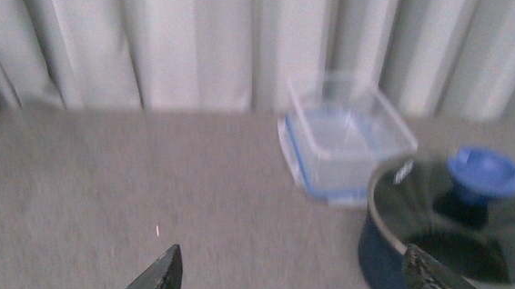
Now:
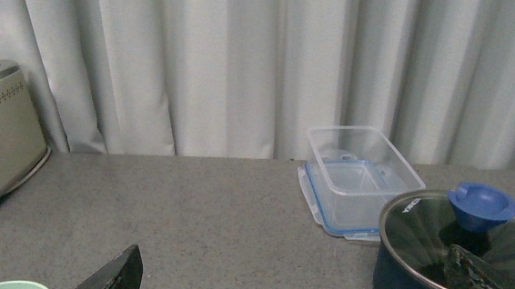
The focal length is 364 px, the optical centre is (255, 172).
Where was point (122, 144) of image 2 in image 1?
[80, 96]
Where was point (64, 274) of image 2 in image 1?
[16, 251]
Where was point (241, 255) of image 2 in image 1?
[215, 224]
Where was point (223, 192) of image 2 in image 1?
[196, 150]
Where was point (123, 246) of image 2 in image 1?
[83, 217]
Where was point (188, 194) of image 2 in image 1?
[157, 154]
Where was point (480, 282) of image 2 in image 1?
on the gripper
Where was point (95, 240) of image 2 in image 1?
[52, 211]
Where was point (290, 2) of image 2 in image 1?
out of view
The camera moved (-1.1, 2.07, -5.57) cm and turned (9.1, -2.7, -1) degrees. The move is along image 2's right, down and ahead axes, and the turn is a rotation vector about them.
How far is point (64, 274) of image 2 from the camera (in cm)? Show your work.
Same point in image 1: (16, 251)
Lens distortion: small
Corrected for the turn = (16, 251) rotated by (-9.1, 2.7, 1) degrees = (28, 307)
Disparity in x = 28 - 64 = -36 px
Pixels from centre = 28 - 255 = -227 px
Depth = (focal length * move right - pixels from centre * move ahead) / disparity = (364 * (-1.1) - (-227) * (-5.57)) / (-36) = (-400.4 - 1264.39) / (-36) = -1664.79 / (-36) = 46.2 cm
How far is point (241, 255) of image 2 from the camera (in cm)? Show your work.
Same point in image 1: (215, 224)
Lens distortion: small
Corrected for the turn = (215, 224) rotated by (-9.1, 2.7, 1) degrees = (230, 284)
Disparity in y = 284 - 255 = 29 px
Pixels from centre = 284 - 172 = 112 px
Depth = (focal length * move down - pixels from centre * move ahead) / disparity = (364 * 2.07 - 112 * (-5.57)) / 29 = (753.48 - (-623.84)) / 29 = 1377.32 / 29 = 47.5 cm
